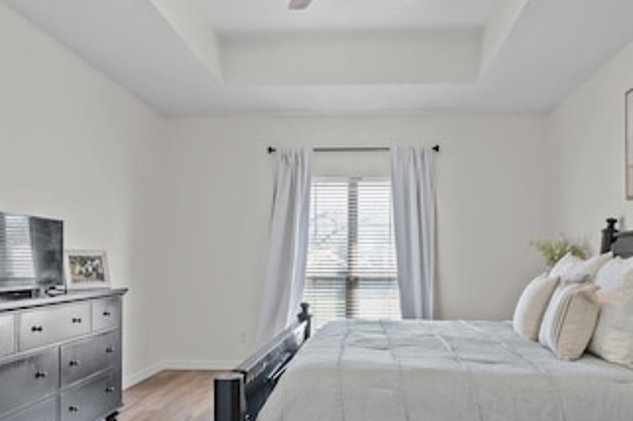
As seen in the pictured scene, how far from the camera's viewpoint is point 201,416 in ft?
11.9

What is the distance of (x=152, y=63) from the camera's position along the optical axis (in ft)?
13.5

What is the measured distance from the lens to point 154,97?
4898 millimetres

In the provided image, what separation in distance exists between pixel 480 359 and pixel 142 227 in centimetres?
375

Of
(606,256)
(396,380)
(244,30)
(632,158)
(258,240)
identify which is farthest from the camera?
(258,240)

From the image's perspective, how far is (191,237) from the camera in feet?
17.6

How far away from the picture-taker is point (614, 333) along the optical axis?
6.67 feet

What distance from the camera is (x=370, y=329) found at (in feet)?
9.92

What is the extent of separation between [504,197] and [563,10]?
2.27 meters

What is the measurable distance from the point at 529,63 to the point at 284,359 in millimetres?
2920

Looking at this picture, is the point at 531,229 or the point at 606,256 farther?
the point at 531,229

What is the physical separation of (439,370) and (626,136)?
2.57 meters

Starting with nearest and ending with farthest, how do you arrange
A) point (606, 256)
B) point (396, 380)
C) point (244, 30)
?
point (396, 380) → point (606, 256) → point (244, 30)

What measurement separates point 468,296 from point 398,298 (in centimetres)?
72

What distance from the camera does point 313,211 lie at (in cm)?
534

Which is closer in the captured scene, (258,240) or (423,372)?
(423,372)

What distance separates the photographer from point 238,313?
5230 mm

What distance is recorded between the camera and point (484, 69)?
412cm

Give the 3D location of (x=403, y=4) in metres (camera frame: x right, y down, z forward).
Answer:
(0.68, -1.51, 3.89)

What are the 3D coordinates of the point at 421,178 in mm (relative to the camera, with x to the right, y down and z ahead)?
(1089, -306, 5093)

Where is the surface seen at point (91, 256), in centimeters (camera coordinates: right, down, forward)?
(-169, 37, 393)

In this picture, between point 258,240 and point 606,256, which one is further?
point 258,240

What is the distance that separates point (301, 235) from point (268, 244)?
0.37 m
